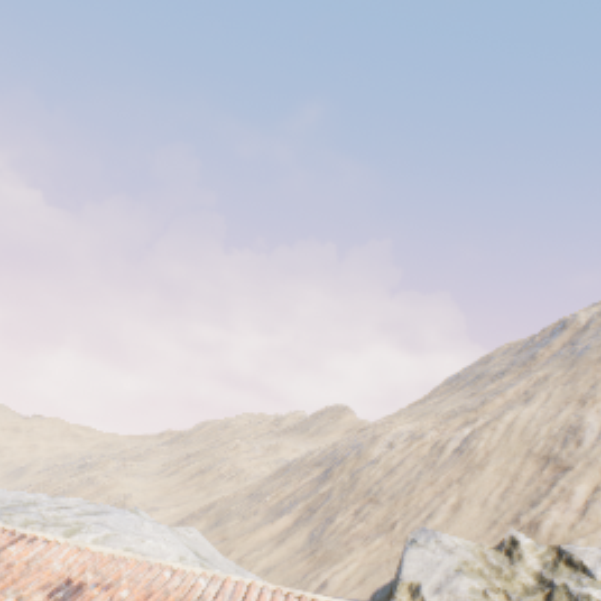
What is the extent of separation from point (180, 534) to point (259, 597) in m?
19.0

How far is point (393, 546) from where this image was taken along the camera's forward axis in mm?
45354

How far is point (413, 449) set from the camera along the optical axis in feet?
197

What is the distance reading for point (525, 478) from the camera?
48744 mm

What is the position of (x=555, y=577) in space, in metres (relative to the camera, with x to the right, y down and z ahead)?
(6.15, 6.99, 18.31)

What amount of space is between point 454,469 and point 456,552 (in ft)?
113

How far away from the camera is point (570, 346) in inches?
2968

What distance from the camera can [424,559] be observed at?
1964cm

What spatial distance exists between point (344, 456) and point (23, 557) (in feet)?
194

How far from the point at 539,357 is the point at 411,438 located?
21607mm

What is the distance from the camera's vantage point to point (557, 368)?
68.2 meters

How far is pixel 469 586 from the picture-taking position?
1779 centimetres

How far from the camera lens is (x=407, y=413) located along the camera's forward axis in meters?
79.6

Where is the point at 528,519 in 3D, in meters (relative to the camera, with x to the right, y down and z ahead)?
(12.91, 13.05, 43.16)

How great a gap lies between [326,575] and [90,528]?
81.9 ft

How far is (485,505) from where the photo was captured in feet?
154

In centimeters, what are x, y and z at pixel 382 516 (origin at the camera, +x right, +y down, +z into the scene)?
(536, 1530, 4989)
